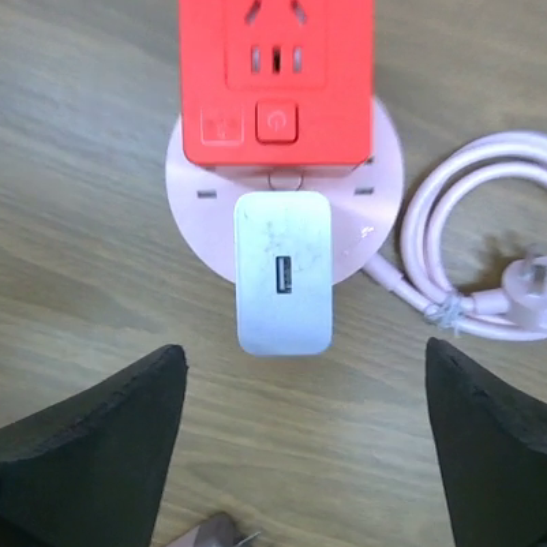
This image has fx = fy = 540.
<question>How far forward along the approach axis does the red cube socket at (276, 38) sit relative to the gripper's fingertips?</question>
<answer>7.7 centimetres.</answer>
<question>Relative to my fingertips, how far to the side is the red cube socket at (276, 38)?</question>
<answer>0.8 centimetres left.</answer>
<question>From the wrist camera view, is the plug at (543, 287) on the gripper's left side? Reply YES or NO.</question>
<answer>NO.</answer>
